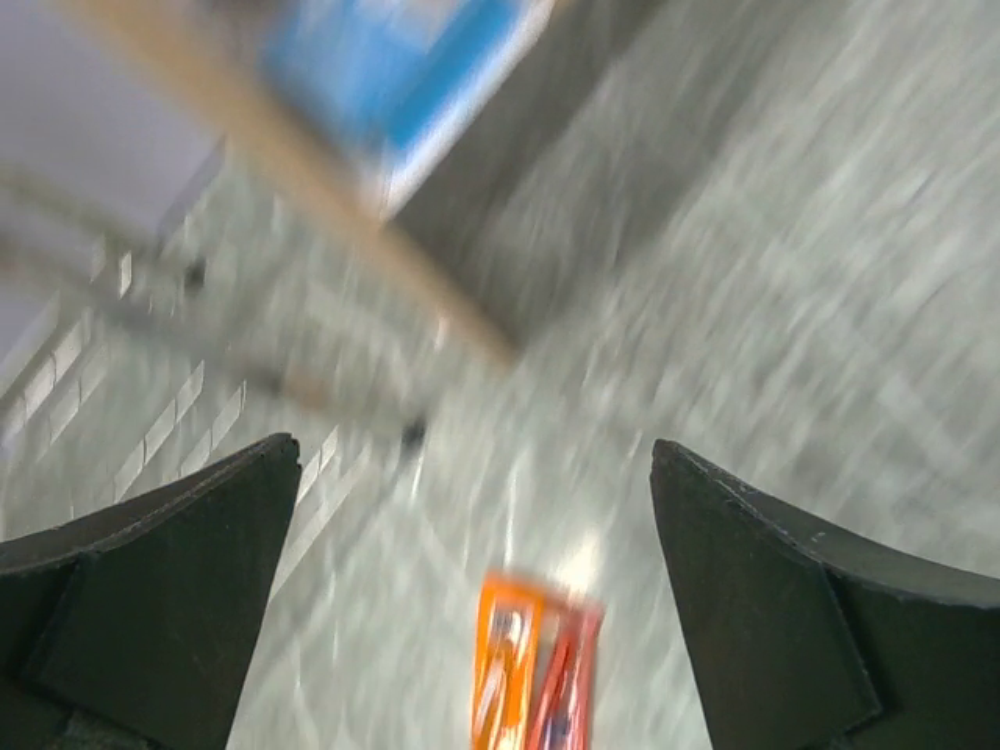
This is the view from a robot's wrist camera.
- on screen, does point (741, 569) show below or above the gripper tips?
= below
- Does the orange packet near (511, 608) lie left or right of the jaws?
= right
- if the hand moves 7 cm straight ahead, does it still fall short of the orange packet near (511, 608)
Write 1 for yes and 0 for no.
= 0
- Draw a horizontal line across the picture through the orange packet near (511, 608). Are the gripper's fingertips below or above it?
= above
